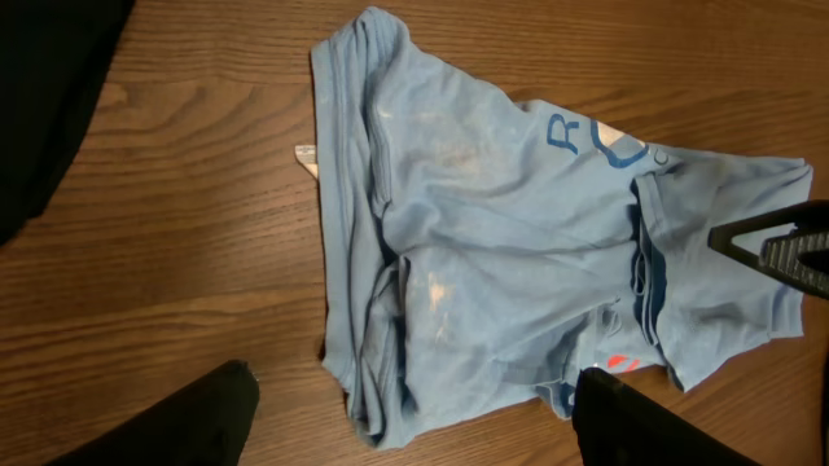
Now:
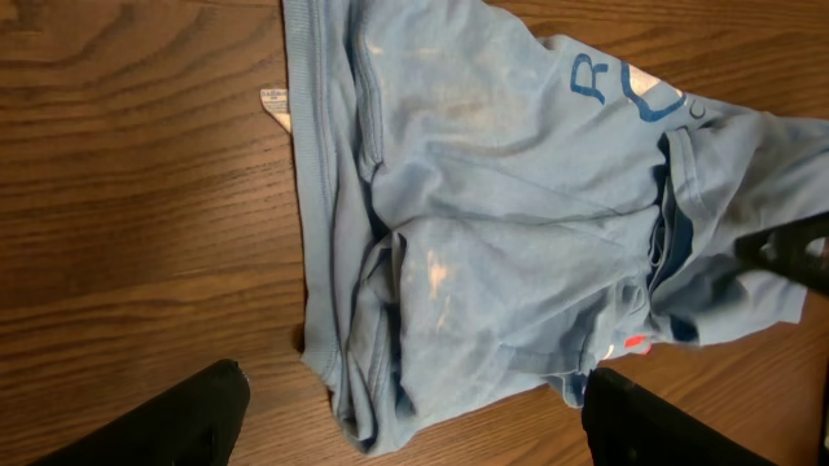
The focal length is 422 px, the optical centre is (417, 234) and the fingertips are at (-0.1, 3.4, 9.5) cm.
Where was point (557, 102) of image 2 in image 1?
[536, 153]
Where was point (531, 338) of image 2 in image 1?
[521, 354]
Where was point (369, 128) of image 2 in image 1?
[380, 175]
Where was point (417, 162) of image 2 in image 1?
[419, 201]
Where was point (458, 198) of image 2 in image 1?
[454, 231]
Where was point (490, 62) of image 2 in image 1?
[477, 123]
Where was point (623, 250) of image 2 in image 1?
[602, 279]
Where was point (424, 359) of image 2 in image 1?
[425, 362]
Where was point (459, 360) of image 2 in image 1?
[456, 367]
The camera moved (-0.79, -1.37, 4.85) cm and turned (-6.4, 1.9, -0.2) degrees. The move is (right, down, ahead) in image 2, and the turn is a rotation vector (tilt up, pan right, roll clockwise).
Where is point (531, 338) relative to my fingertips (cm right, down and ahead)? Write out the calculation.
Match in image 1: (521, 354)
Lens distortion: small
Without the rotation = (521, 354) rotated by (6.4, -1.9, 0.2) degrees = (504, 304)
Shift in y = 304 - 338 = -34 px
Pixels from centre = 304 - 234 = 70 px
Depth = (focal length * move down - pixels from centre * move ahead) / shift = (422 * (-1.37) - 70 * 4.85) / (-34) = (-578.14 - 339.5) / (-34) = -917.64 / (-34) = 27.0 cm
Right of the camera = (x - centre x) * depth / focal length = (531 - 417) * 27.0 / 422 = 7.3 cm
Down from the camera = (y - centre y) * depth / focal length = (338 - 234) * 27.0 / 422 = 6.7 cm
From the fingertips = (right, down, depth) - fingertips = (7.3, 6.7, 27.0) - (-0.1, 3.4, 9.5) = (7.4, 3.3, 17.5) cm
Between the fingers? no
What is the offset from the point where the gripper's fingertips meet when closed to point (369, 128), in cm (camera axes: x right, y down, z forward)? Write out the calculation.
Match in image 1: (380, 175)
Lens distortion: small
Without the rotation = (380, 175) rotated by (6.4, -1.9, 0.2) degrees = (365, 126)
Shift in x = 365 - 369 = -4 px, too small to triangulate
Depth by eye ~ 20.7 cm
Right of the camera = (x - centre x) * depth / focal length = (369 - 417) * 20.7 / 422 = -2.4 cm
Down from the camera = (y - centre y) * depth / focal length = (128 - 234) * 20.7 / 422 = -5.2 cm
From the fingertips = (right, down, depth) - fingertips = (-2.4, -5.2, 20.7) - (-0.1, 3.4, 9.5) = (-2.3, -8.6, 11.2) cm
Between the fingers? no
